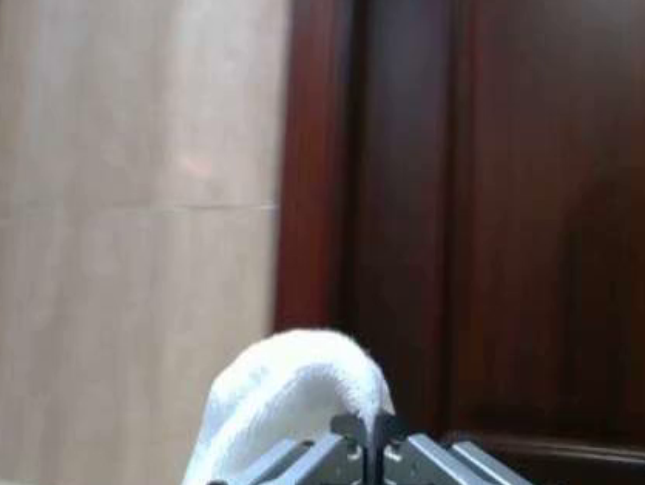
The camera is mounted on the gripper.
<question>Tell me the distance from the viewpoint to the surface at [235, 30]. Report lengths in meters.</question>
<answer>Roughly 0.716m.</answer>
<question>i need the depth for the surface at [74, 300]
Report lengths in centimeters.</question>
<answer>About 71.5cm from the camera.</answer>
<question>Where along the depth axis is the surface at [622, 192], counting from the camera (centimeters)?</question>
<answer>About 63.2cm from the camera.</answer>
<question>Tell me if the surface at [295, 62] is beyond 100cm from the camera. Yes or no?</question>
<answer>No.</answer>
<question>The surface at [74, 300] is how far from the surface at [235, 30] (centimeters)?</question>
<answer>Around 36.2cm.</answer>
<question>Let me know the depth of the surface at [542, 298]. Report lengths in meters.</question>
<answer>The surface at [542, 298] sits about 0.639m away.</answer>
